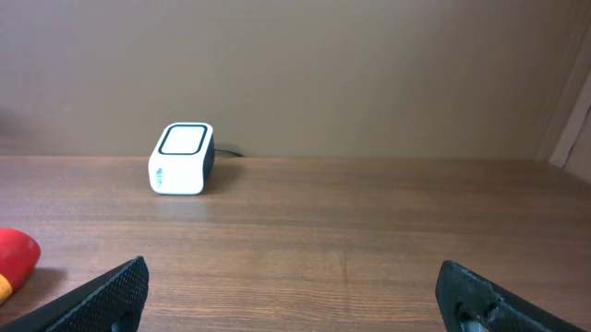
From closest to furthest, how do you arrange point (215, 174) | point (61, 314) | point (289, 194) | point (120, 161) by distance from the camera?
1. point (61, 314)
2. point (289, 194)
3. point (215, 174)
4. point (120, 161)

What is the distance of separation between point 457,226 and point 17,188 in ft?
2.353

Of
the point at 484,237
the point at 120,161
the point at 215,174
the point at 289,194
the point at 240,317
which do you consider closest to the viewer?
the point at 240,317

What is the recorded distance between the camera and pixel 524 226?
0.429 metres

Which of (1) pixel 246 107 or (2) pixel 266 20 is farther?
(1) pixel 246 107

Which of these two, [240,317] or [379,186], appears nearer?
[240,317]

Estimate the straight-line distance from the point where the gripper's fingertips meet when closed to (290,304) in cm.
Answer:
23.3

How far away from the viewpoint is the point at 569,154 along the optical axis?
2.025 ft

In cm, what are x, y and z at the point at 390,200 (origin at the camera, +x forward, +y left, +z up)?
(48.8, -15.9, -5.8)

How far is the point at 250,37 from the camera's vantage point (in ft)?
1.785

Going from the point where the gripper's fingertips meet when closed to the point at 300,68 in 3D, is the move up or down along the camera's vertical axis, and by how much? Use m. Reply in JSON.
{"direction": "up", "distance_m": 0.217}

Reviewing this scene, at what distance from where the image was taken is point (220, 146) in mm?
635

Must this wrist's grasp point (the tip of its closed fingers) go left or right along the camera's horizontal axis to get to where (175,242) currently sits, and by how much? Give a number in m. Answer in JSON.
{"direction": "left", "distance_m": 0.152}

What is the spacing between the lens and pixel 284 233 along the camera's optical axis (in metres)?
0.407

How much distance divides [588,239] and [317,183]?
1.276ft

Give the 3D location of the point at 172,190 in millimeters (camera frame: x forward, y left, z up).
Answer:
(490, 198, -42)

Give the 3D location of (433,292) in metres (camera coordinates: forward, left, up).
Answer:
(0.318, -0.150, -0.137)

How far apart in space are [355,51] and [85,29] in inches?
19.46

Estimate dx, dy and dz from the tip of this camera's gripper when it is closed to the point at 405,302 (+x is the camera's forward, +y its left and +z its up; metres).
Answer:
(0.212, -0.117, -0.107)

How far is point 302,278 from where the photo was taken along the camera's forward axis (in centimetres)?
33.4

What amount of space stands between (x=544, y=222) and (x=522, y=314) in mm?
501

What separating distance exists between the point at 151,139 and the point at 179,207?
0.776ft

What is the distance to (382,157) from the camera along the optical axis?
0.645 m

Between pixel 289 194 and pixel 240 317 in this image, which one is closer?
pixel 240 317

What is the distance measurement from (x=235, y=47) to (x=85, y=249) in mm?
401

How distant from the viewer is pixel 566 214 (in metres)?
0.461

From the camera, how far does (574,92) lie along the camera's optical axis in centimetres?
58.7
